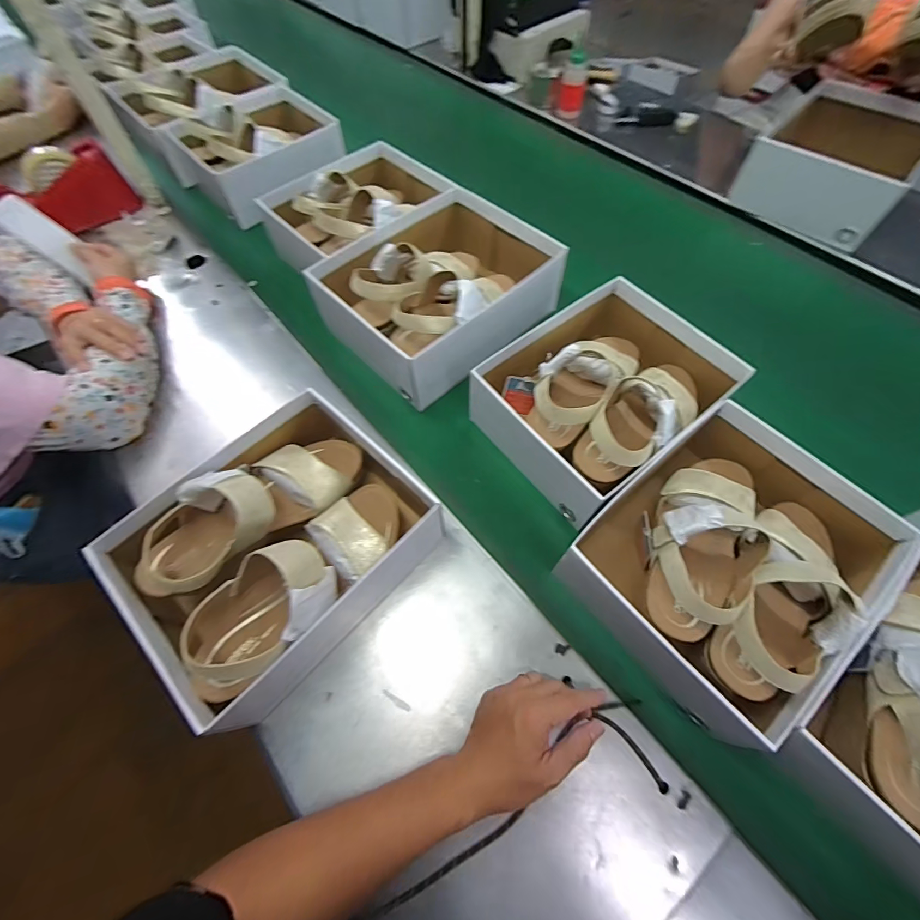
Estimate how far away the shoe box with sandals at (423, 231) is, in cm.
61.4
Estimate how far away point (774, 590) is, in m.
0.357
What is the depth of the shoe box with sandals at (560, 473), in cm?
52.5
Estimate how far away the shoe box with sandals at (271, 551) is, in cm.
43.1
